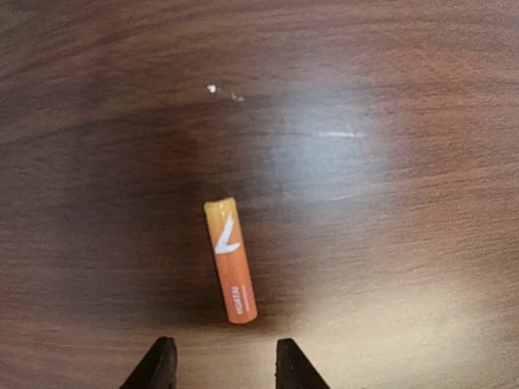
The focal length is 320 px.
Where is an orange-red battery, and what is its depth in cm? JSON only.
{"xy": [221, 213], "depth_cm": 10.6}
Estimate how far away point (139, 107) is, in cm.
11.3
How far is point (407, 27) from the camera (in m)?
0.106
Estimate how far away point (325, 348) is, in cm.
11.4
